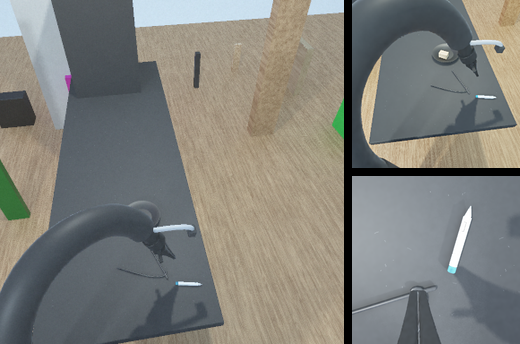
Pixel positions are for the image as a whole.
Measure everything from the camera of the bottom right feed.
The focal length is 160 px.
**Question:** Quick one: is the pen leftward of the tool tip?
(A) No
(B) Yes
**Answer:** A

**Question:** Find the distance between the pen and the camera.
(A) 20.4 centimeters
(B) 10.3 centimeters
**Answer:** A

